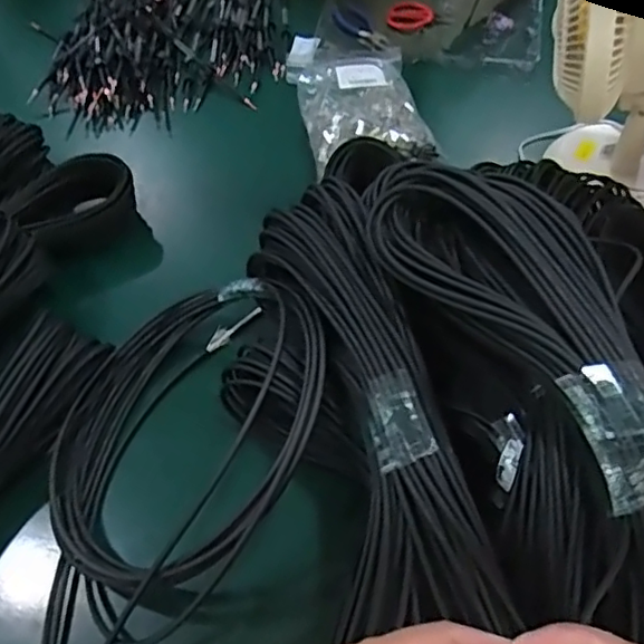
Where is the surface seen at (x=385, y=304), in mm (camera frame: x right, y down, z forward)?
(57, -16, 602)

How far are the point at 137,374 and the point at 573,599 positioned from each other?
51.4cm

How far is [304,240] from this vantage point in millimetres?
659

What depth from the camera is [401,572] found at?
1.606 feet

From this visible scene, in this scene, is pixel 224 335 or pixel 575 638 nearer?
pixel 575 638

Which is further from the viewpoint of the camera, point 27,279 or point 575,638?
point 27,279

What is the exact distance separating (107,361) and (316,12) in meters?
0.746

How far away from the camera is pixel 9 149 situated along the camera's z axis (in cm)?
88.4

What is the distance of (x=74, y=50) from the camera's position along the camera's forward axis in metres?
1.068

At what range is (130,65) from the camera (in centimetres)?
105.5

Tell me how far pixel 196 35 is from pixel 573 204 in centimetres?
72.2

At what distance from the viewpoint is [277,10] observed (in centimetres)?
114.5

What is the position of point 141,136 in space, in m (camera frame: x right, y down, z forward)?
(-0.279, -0.286, 1.030)

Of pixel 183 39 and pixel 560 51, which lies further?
pixel 183 39

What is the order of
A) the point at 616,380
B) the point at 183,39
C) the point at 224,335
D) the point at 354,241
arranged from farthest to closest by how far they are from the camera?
the point at 183,39
the point at 224,335
the point at 354,241
the point at 616,380

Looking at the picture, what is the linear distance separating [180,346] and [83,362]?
0.113 m

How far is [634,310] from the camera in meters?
0.747

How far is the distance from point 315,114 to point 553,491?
650 mm

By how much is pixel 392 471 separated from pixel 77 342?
39.2 centimetres

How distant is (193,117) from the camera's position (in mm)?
1043

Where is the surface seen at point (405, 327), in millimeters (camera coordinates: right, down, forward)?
(74, 5, 589)

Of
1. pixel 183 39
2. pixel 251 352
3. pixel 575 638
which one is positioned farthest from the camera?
pixel 183 39

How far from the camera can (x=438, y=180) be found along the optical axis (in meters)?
0.581
